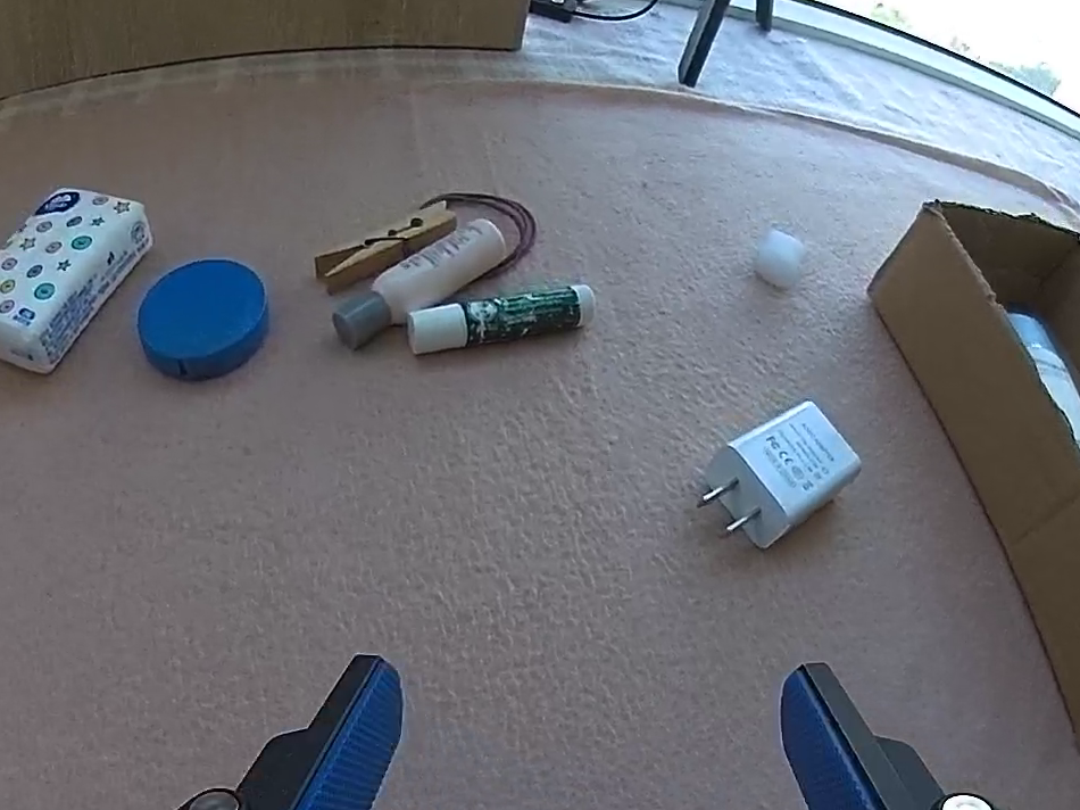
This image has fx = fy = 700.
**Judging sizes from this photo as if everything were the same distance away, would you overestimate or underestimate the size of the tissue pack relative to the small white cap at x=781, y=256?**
overestimate

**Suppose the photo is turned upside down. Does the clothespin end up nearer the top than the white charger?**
no

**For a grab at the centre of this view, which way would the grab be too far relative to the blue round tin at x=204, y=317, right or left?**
right

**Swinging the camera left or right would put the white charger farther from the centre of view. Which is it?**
left

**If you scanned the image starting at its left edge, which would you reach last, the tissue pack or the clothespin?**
the clothespin

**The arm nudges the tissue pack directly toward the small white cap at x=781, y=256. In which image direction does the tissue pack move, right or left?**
right

